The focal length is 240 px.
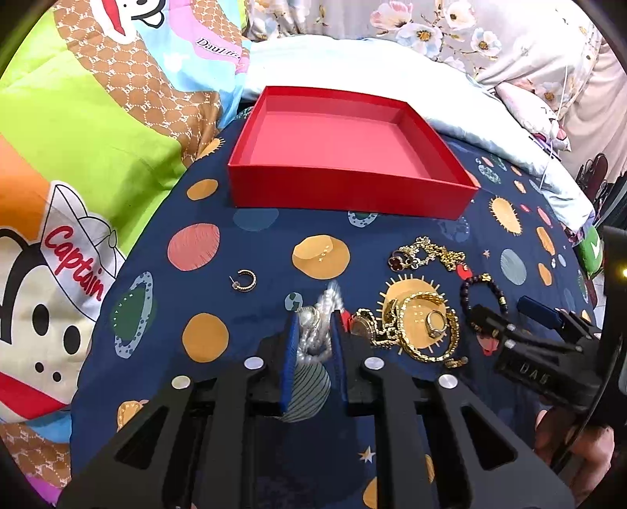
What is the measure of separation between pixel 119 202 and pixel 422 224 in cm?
29.6

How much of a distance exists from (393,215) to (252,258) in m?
0.144

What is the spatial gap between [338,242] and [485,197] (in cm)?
25.3

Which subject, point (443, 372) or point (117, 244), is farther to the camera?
point (117, 244)

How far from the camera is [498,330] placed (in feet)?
0.430

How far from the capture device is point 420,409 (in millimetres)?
61

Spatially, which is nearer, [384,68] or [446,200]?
[446,200]

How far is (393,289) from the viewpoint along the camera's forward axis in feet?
0.614

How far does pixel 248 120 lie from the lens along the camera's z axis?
0.228m

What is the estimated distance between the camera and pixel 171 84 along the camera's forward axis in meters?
0.265

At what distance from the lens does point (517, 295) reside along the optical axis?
0.194 metres

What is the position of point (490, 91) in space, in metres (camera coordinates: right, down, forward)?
(0.898, -0.823, 0.757)

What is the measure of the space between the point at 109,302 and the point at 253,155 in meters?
0.223

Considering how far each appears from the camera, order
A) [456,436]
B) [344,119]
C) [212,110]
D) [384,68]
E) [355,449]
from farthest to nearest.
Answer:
[384,68] → [344,119] → [212,110] → [355,449] → [456,436]

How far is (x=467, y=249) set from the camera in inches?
8.64

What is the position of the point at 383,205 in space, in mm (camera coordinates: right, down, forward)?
(67, -47, 221)

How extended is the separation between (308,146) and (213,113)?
0.501ft

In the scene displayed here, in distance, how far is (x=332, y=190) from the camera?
0.205 metres

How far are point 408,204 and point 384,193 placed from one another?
3.0 cm

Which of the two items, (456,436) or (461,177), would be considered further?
(461,177)

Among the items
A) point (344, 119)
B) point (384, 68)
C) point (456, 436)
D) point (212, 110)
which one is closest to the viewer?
point (456, 436)

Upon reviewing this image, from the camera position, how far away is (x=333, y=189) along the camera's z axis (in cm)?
20.4

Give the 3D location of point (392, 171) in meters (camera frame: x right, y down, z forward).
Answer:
(0.098, -0.103, 0.278)
